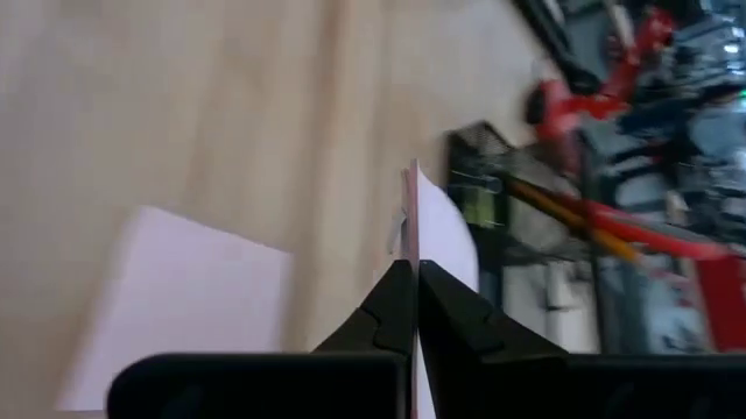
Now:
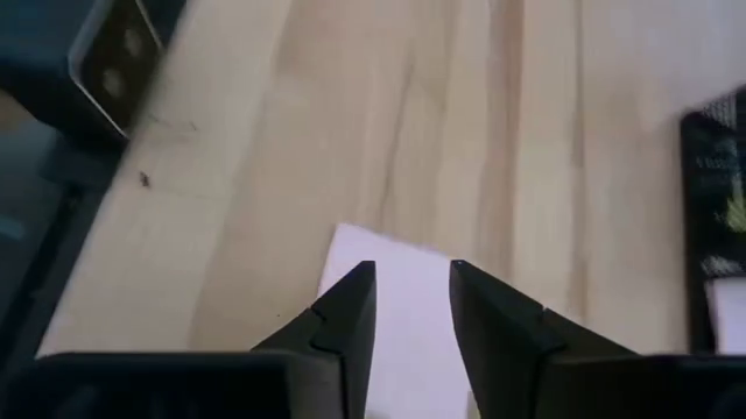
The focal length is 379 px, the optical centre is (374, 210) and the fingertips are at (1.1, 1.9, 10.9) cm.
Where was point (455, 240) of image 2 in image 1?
[262, 227]
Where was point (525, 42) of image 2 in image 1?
[343, 44]
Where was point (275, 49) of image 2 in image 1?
out of view
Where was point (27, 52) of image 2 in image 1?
out of view
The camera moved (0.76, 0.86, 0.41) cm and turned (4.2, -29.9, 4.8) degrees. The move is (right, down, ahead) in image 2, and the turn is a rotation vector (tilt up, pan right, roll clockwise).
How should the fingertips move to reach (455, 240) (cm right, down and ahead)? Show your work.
In image 1: (262, 227)
Lens distortion: small
With the camera's turn undone = (262, 227) rotated by (-4.2, 29.9, -4.8) degrees = (467, 256)
Shift in y = 256 − 240 = 16 px
Pixels from centre = 256 − 210 = 46 px
Depth = (focal length × move down − pixels from centre × move ahead) ÷ shift = (379 × 0.86 − 46 × 0.41) ÷ 16 = (325.94 − 18.86) ÷ 16 = 307.08 ÷ 16 = 19.2 cm
Right of the camera = (x − centre x) × depth ÷ focal length = (455 − 374) × 19.2 ÷ 379 = 4.1 cm
Down from the camera = (y − centre y) × depth ÷ focal length = (240 − 210) × 19.2 ÷ 379 = 1.5 cm
From the fingertips = (right, down, depth) − fingertips = (4.1, 1.5, 19.2) − (1.1, 1.9, 10.9) = (3.0, -0.4, 8.3) cm
Is that point where the fingertips would close? no
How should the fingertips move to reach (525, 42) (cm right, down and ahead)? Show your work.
In image 1: (343, 44)
Lens distortion: small, but there's too little parallax to triangulate reliably
Depth by eye ≈ 23.9 cm
Right of the camera = (x − centre x) × depth ÷ focal length = (525 − 374) × 23.9 ÷ 379 = 9.5 cm
Down from the camera = (y − centre y) × depth ÷ focal length = (42 − 210) × 23.9 ÷ 379 = -10.6 cm
From the fingertips = (right, down, depth) − fingertips = (9.5, -10.6, 23.9) − (1.1, 1.9, 10.9) = (8.4, -12.5, 13.0) cm
Is that point where the fingertips would close? no
